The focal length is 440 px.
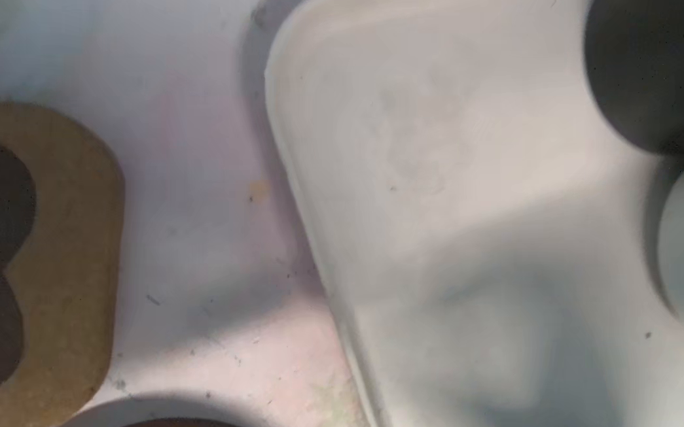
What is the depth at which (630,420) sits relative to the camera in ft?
0.574

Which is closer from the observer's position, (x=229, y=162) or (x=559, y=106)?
(x=229, y=162)

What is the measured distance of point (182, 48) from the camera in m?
0.156

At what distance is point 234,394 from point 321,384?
0.029m

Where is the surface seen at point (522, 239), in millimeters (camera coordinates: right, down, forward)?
(74, 11, 170)

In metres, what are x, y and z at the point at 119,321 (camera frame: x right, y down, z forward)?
(-0.069, 0.033, 0.148)

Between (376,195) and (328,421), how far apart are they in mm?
78

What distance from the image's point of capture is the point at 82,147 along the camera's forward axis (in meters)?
0.146

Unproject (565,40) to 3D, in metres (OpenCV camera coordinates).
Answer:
(0.094, -0.067, 0.178)

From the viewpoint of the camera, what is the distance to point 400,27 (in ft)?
0.546

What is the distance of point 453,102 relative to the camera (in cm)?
16.8

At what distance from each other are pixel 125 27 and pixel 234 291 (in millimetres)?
85

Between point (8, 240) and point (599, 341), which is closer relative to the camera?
point (8, 240)

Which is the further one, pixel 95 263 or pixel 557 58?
pixel 557 58

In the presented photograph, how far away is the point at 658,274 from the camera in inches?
7.11

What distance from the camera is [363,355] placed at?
0.158 m

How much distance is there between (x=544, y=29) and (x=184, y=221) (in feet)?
0.505

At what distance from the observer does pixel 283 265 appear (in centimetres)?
15.6

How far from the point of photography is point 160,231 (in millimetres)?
151

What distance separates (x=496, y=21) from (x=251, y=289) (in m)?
0.133
